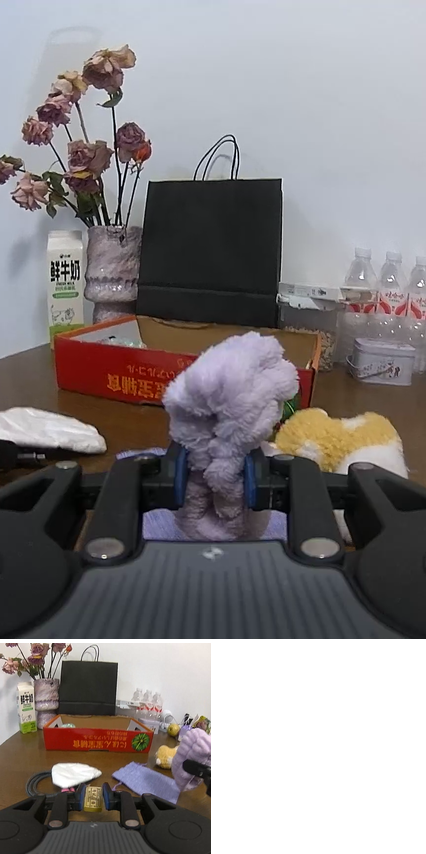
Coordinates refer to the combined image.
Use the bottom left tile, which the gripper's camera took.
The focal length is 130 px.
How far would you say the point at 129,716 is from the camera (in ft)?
2.086

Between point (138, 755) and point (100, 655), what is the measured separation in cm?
56.1

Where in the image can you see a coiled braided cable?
[34, 786]

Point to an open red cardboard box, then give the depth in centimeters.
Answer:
(98,743), 37.6 centimeters

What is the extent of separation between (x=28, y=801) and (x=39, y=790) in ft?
0.514

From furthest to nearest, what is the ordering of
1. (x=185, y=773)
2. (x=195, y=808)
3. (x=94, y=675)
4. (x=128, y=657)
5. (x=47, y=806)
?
1. (x=128, y=657)
2. (x=94, y=675)
3. (x=195, y=808)
4. (x=185, y=773)
5. (x=47, y=806)

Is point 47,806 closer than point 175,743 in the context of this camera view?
Yes

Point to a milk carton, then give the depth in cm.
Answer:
[26,710], 47.5 cm

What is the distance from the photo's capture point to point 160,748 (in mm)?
325

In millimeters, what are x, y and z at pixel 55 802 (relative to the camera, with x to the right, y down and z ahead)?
(-34, 37, 79)

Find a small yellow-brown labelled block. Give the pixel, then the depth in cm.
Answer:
(93,801), 12.3 cm

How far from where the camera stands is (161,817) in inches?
2.43

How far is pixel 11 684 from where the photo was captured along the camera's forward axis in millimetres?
530

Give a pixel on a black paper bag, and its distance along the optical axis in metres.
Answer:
[89, 690], 0.539 metres

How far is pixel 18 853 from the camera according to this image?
0.029m

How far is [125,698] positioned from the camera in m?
0.691

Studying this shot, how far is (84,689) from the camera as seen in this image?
53.5cm

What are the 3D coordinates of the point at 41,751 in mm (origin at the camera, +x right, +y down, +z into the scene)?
(-192, 7, 361)

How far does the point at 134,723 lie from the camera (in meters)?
0.549

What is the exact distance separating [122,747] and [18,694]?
1.582 ft

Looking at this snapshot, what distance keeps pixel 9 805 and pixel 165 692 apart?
89.8 centimetres

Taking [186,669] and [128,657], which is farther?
[186,669]

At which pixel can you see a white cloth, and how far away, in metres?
(74,774), 0.226 metres
